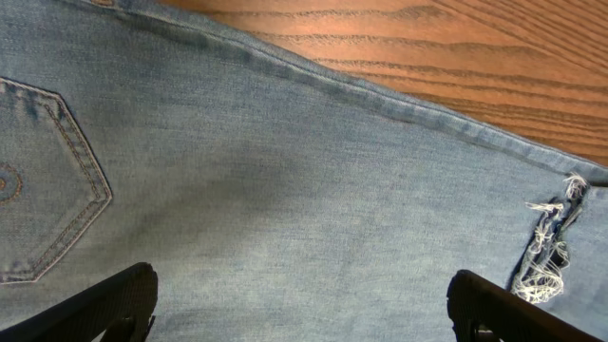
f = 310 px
**Poking the pocket so it moves away from the image's vertical centre line: right or left side?**
Right

**If the pocket swapped spots with whatever lies at the centre of the frame, would the pocket head left or right?**
Right

